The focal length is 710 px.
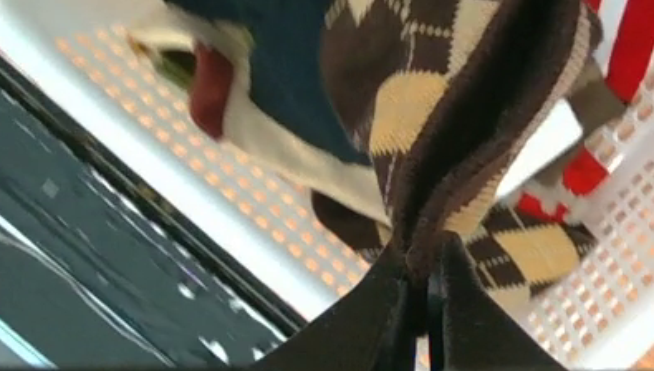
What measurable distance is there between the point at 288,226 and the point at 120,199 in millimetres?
151

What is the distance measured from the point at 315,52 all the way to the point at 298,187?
84 millimetres

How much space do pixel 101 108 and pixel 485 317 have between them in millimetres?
286

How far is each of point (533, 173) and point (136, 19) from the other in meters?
0.230

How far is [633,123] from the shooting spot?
0.384 meters

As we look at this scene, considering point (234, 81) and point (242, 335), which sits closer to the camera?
point (234, 81)

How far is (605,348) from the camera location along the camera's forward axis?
0.319 metres

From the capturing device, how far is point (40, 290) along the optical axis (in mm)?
493

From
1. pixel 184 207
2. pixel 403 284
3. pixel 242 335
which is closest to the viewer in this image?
pixel 403 284

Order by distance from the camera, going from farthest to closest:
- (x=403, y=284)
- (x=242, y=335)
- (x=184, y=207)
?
(x=242, y=335)
(x=184, y=207)
(x=403, y=284)

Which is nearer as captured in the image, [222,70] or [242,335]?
[222,70]

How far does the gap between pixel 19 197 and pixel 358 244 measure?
9.19 inches

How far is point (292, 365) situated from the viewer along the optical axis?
8.2 centimetres

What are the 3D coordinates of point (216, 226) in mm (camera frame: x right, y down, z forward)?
(-49, 18, 344)

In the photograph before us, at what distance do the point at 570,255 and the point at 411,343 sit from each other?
30.2cm

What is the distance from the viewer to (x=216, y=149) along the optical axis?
1.222 feet

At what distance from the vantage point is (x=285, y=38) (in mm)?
337

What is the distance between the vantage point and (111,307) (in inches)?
19.10

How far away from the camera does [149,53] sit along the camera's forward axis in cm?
37.7

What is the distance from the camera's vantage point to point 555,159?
1.232 ft

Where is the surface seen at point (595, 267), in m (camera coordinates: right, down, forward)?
(0.139, 0.043, 0.353)

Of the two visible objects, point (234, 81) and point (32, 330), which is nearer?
point (234, 81)

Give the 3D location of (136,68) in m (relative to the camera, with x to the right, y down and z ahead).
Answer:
(-0.094, -0.060, 0.380)
